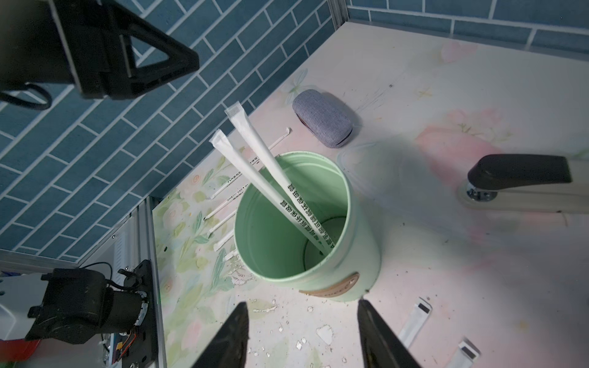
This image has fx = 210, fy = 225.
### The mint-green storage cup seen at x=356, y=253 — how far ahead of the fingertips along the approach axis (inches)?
Roughly 2.6 in ahead of the tips.

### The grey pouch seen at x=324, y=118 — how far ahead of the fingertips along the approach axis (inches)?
Roughly 12.8 in ahead of the tips.

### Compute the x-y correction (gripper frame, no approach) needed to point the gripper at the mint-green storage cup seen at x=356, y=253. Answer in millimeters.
Go 47 mm right and 29 mm down.

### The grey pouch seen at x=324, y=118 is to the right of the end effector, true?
yes

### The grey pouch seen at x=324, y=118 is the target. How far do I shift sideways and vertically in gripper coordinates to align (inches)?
The gripper should go 1.8 in right and 1.2 in up.

